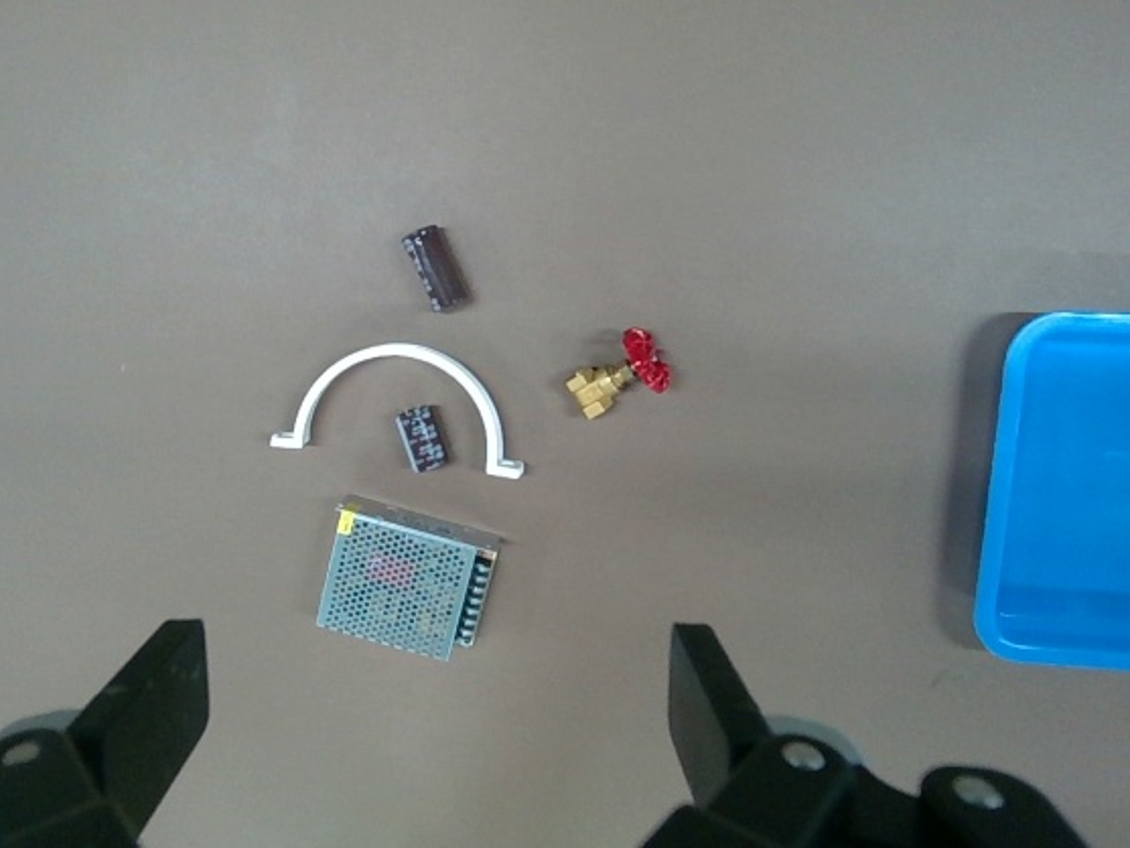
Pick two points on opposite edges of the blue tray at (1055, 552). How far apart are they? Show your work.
Physical span ≈ 26.0 cm
Edge pixels: (1051, 315), (1051, 662)
Apparent span = 662 - 315 = 347 px
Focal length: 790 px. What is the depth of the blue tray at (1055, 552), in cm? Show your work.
Distance = focal length * physical span / apparent span = 790 * 26.0 / 347 = 59.2 cm
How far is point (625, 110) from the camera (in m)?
0.587
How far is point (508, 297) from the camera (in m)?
0.613
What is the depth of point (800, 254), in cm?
59.0
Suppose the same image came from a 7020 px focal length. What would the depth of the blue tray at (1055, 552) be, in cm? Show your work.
Distance = focal length * physical span / apparent span = 7020 * 26.0 / 347 = 526.0 cm
